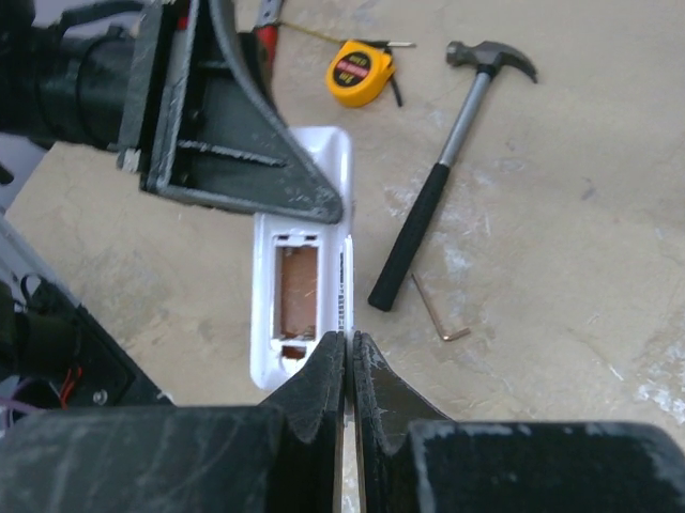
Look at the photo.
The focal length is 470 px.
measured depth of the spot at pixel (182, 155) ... 0.213 m
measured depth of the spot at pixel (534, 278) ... 0.330 m
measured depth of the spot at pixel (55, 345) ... 0.465 m
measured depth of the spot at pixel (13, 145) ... 0.638 m
